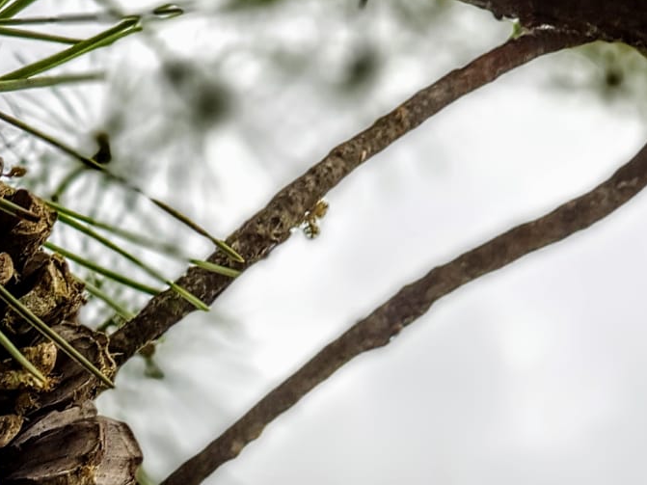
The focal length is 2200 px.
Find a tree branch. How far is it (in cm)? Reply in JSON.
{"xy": [319, 184], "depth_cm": 40.2}
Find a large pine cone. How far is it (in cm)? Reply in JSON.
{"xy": [8, 404], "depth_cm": 35.1}
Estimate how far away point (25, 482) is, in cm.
35.2
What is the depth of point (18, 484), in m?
0.352
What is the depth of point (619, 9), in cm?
37.8
